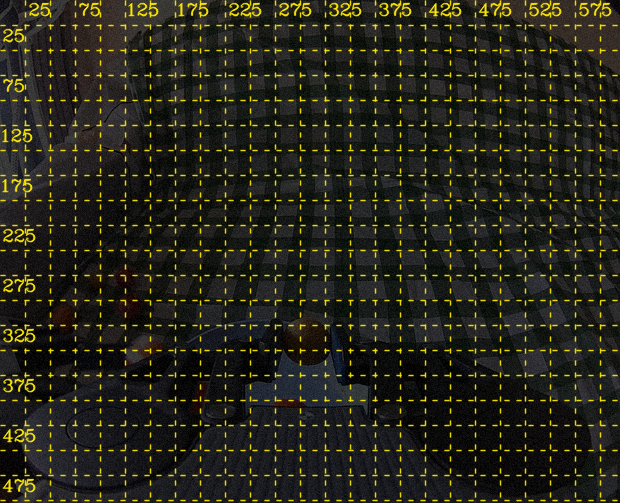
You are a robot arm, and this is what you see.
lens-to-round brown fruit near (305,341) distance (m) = 0.119
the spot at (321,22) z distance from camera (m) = 0.430
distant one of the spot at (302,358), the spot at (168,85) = spot at (168,85)
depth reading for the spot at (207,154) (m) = 0.549
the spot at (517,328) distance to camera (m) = 0.274
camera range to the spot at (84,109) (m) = 0.512
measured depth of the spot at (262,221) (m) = 0.463
